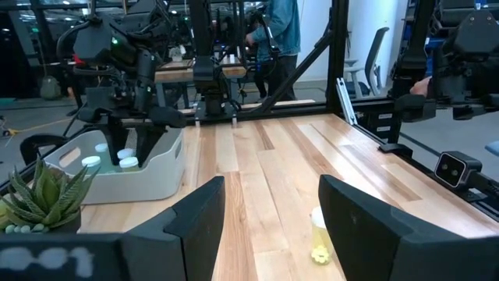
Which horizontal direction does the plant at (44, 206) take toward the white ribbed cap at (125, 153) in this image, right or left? Right.
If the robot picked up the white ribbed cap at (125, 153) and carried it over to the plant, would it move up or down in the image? Down.
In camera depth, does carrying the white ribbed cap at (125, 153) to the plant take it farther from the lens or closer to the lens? Closer.
